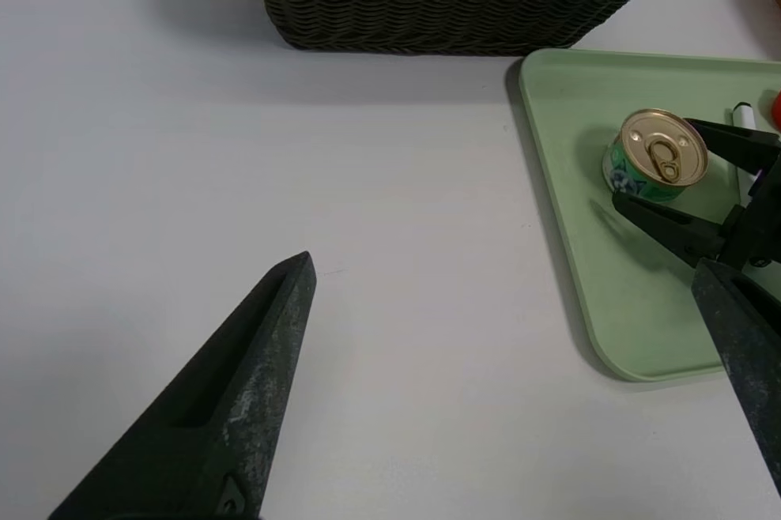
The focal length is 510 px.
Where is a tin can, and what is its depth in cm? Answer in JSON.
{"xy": [658, 155], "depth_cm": 34.5}
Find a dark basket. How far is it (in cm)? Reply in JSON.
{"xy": [390, 26], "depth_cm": 34.6}
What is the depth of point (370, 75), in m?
0.366
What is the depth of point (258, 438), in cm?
8.8
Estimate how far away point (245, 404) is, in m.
0.082
